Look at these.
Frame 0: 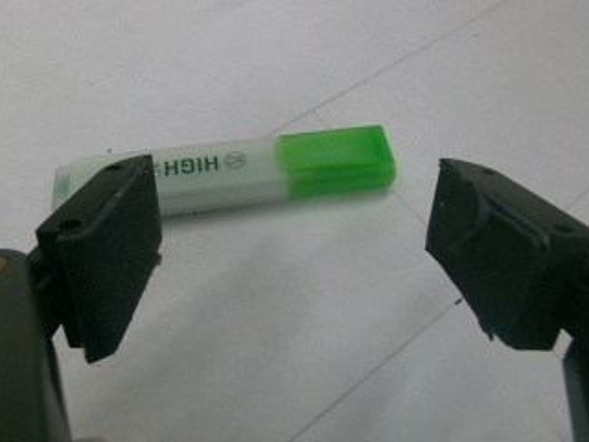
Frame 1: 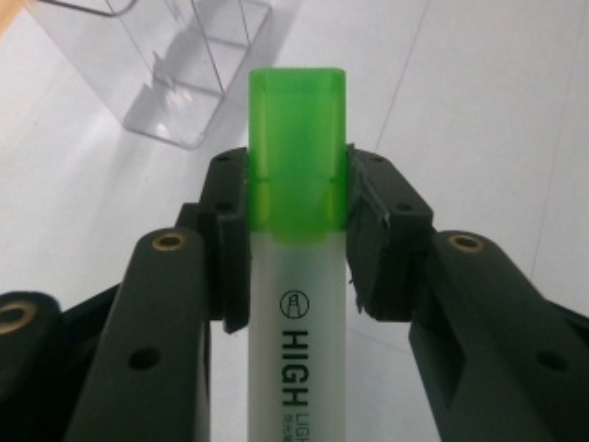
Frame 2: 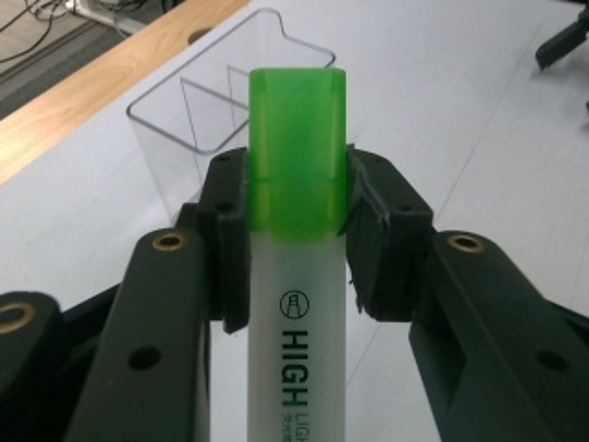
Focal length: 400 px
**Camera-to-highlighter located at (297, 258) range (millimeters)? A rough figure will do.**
103

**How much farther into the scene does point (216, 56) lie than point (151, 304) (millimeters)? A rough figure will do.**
184

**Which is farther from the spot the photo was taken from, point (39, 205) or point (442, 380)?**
point (39, 205)

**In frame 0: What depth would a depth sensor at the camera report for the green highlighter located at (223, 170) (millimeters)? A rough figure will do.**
139

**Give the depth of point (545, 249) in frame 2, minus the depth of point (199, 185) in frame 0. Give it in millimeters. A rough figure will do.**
144

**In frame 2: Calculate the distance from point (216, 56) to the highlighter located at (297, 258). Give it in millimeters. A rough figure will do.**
189

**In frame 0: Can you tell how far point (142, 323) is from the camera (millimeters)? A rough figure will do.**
126

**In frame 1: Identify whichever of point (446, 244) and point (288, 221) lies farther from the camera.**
point (288, 221)

